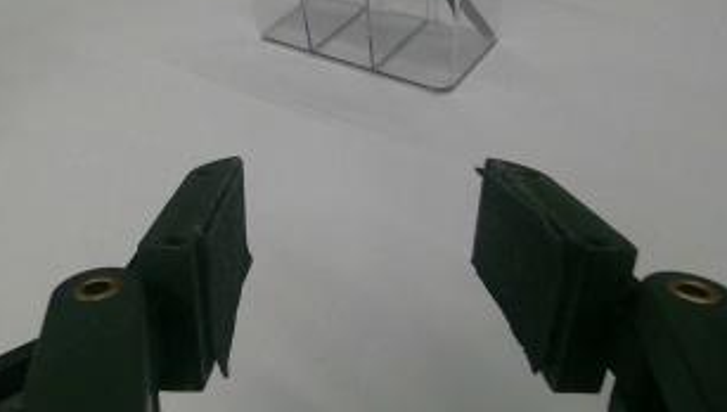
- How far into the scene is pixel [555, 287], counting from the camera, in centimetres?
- Estimated at 8 centimetres.
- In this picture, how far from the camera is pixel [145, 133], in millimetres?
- I'd estimate 253 millimetres.
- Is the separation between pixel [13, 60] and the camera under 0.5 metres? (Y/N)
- Y
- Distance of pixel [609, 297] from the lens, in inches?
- 3 inches, roughly.
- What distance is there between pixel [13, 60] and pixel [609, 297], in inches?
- approx 15 inches
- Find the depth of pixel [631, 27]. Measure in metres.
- The depth is 0.28 metres.
